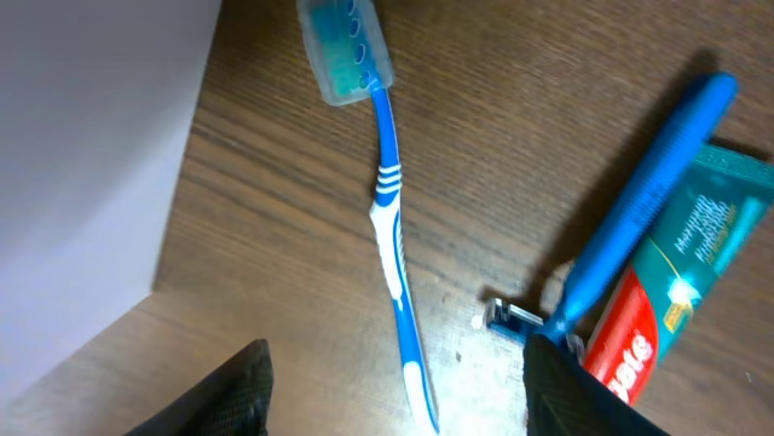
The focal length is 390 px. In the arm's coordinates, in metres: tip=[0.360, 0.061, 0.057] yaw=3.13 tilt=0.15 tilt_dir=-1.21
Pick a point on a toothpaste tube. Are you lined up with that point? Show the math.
Toothpaste tube: at (716, 206)
Going straight down, the gripper lands at: (393, 256)
Offset right in the picture ~ 0.111 m
Offset up in the picture ~ 0.026 m
Picture right, in the arm's axes = (cos(yaw), sin(yaw)) = (cos(3.13), sin(3.13)) = (-1.000, 0.012)
Picture up, in the arm's axes = (-sin(yaw), cos(yaw)) = (-0.012, -1.000)
Move = offset right * picture right + offset up * picture up = 0.111 * (-1.000, 0.012) + 0.026 * (-0.012, -1.000) = (-0.111, -0.025) m
New position = tip + move = (0.360, 0.061) + (-0.111, -0.025) = (0.249, 0.036) m
Length of the move = sqrt((-0.111)**2 + (-0.025)**2) = 0.114 m
Lined up (within 0.02 m)? 0.114 >= 0.02, so no
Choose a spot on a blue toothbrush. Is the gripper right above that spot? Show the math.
Blue toothbrush: at (345, 44)
Going straight down, the gripper lands at: (393, 256)
Offset right in the picture ~ -0.016 m
Offset up in the picture ~ 0.078 m
Picture right, in the arm's axes = (cos(yaw), sin(yaw)) = (cos(3.13), sin(3.13)) = (-1.000, 0.012)
Picture up, in the arm's axes = (-sin(yaw), cos(yaw)) = (-0.012, -1.000)
Move = offset right * picture right + offset up * picture up = -0.016 * (-1.000, 0.012) + 0.078 * (-0.012, -1.000) = (0.015, -0.078) m
New position = tip + move = (0.360, 0.061) + (0.015, -0.078) = (0.375, -0.017) m
Length of the move = sqrt(0.015**2 + (-0.078)**2) = 0.079 m
Lined up (within 0.02 m)? 0.079 >= 0.02, so no
